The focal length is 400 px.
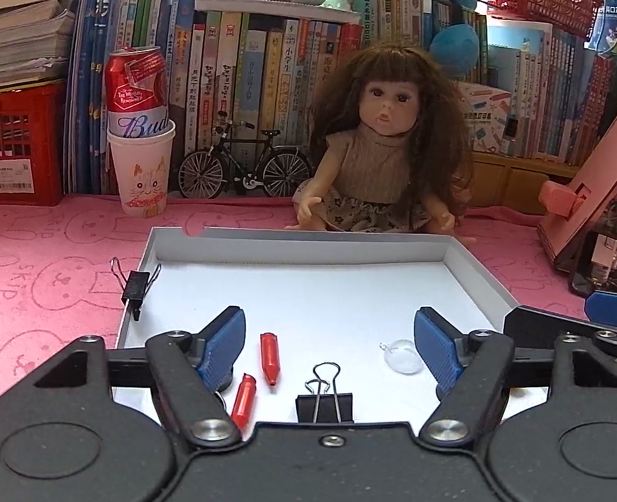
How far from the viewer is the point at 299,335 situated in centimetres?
29.9

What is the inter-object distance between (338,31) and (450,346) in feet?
1.51

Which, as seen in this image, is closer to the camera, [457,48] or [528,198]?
[457,48]

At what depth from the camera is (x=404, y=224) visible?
461 millimetres

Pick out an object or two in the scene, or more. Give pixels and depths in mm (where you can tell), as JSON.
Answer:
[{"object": "doll", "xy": [389, 153], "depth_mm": 432}, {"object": "black clip", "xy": [325, 403], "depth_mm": 228}, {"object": "clear dome", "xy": [402, 360]}, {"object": "shallow white tray", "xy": [303, 240], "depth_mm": 376}, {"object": "red can", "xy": [137, 89], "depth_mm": 346}, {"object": "paper cup", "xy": [142, 175], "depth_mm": 397}]

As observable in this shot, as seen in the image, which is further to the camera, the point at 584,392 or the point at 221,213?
the point at 221,213

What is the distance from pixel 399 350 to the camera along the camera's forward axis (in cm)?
29.7

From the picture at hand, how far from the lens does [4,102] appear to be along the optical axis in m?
0.34

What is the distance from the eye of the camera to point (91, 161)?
0.44 meters

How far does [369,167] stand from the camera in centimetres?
44.0

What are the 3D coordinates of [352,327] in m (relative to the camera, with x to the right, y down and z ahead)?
(0.035, 0.061, 0.316)

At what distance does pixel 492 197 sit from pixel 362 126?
270 millimetres

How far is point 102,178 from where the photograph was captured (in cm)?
44.8

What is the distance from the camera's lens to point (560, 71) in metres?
0.53

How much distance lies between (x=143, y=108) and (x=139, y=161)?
0.185 feet

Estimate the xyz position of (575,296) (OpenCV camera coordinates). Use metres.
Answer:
(0.314, 0.060, 0.396)

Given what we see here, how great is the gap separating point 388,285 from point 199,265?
0.582ft

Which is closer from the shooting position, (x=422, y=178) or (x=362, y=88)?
(x=362, y=88)
